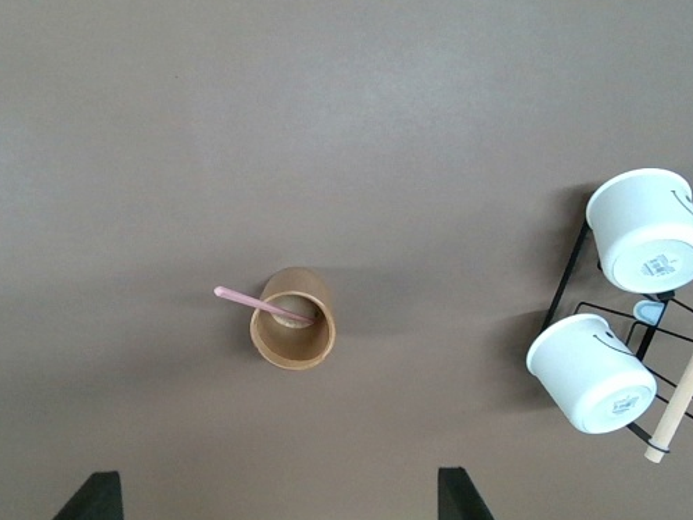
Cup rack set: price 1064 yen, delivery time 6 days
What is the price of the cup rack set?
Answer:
1064 yen
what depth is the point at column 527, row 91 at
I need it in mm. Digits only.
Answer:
607
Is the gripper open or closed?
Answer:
Open
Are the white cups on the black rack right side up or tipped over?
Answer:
Tipped over
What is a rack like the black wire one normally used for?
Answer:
Holding cups or mugs
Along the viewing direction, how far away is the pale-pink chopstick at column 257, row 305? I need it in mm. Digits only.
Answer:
539
